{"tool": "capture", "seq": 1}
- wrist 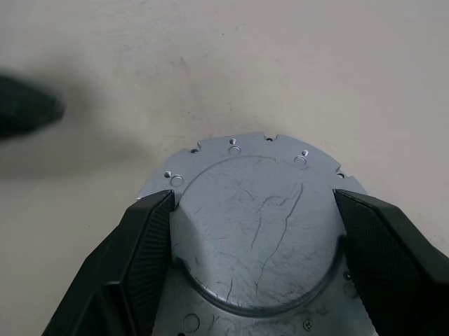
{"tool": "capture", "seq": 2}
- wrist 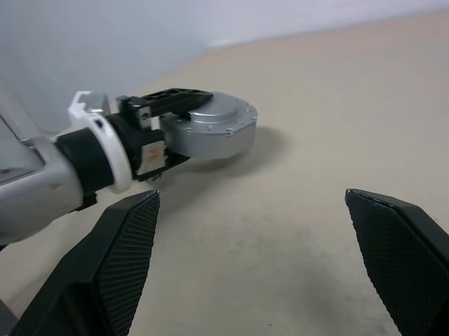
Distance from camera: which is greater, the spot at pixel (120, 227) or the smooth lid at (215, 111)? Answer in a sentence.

Of the spot at pixel (120, 227) and the smooth lid at (215, 111), the more distant from the viewpoint is the smooth lid at (215, 111).

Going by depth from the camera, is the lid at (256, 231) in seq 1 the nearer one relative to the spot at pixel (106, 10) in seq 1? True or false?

true

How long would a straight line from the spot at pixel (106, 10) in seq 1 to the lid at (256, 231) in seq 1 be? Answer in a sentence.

As the crow flies, the spot at pixel (106, 10) in seq 1 to the lid at (256, 231) in seq 1 is 0.213m.

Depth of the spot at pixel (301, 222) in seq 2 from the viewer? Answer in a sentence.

The picture puts the spot at pixel (301, 222) in seq 2 at a depth of 0.194m.

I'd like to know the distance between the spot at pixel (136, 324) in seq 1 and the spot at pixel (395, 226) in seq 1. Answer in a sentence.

Between the spot at pixel (136, 324) in seq 1 and the spot at pixel (395, 226) in seq 1, the distance is 0.066m.

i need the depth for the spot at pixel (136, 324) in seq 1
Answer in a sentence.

The spot at pixel (136, 324) in seq 1 lies at roughly 0.063m from the camera.

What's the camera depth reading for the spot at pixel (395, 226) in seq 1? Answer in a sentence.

The camera sees the spot at pixel (395, 226) in seq 1 at a depth of 0.067m.

